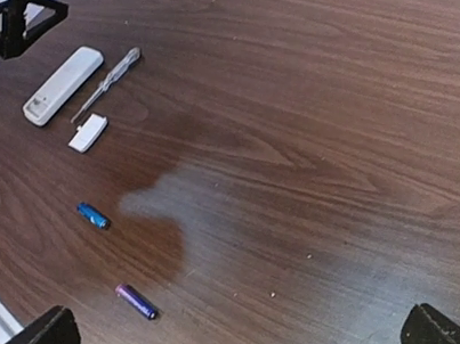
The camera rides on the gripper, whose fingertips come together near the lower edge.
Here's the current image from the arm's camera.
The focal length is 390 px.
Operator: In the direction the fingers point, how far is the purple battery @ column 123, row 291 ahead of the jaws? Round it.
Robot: ~16 centimeters.
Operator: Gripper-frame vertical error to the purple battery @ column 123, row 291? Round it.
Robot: Down 17 centimeters.
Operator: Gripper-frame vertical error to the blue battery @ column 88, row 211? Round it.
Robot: Down 14 centimeters.
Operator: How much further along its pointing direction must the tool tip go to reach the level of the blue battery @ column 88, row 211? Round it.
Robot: ~24 centimeters.
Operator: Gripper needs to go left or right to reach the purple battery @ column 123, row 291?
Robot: Left.
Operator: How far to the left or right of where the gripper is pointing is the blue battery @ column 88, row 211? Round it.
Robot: Left 15 centimeters.
